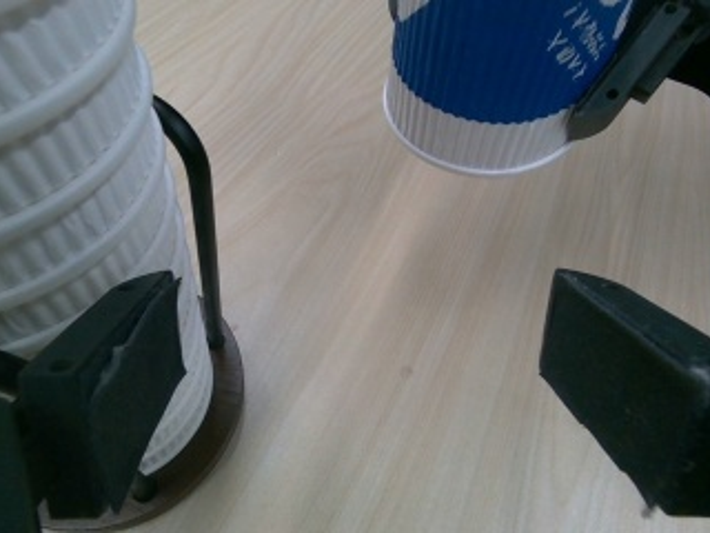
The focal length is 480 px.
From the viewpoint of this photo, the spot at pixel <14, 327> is 8.0 cm away.
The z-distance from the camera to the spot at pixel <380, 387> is 22.6 cm.
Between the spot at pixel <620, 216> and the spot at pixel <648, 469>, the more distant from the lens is the spot at pixel <620, 216>.
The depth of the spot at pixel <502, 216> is 31.1 cm.
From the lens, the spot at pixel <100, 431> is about 6.5 cm away.
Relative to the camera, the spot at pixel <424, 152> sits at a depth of 17.1 cm.
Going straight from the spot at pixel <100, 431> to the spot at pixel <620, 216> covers 34.4 cm.
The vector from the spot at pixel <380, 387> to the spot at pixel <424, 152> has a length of 11.2 cm.
